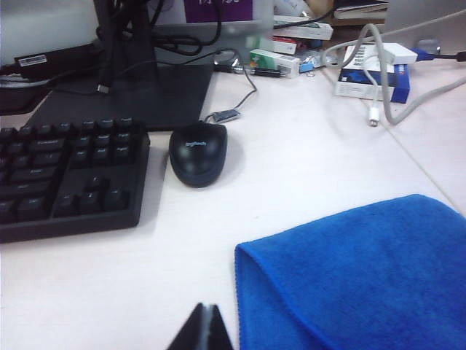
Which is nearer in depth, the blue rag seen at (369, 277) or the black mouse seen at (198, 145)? the blue rag
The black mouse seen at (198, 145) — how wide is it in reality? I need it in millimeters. 58 mm
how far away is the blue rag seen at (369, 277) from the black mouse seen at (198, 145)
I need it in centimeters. 19.4 cm
